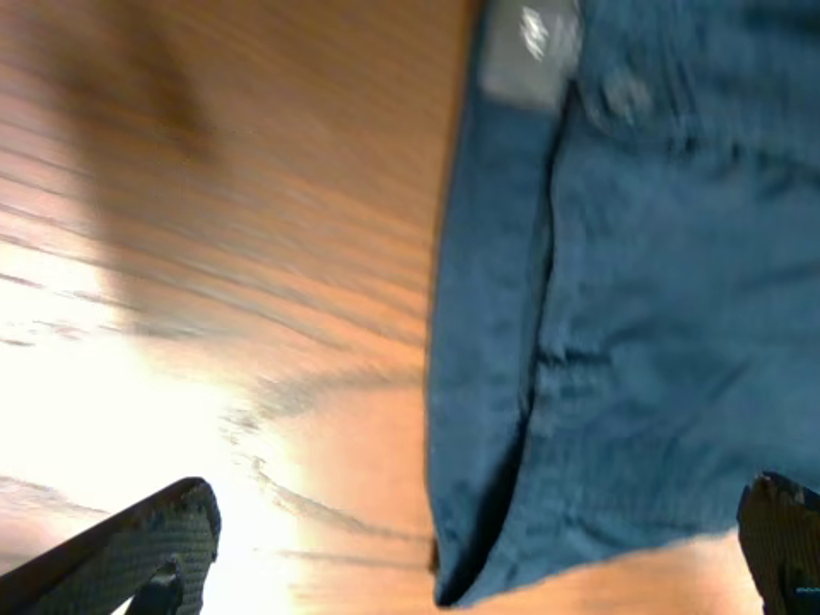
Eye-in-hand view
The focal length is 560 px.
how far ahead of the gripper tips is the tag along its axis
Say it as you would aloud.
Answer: one hundred forty millimetres
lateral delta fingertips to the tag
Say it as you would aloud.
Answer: twenty millimetres right
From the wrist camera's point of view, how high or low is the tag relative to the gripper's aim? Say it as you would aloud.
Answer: seventy-four millimetres up
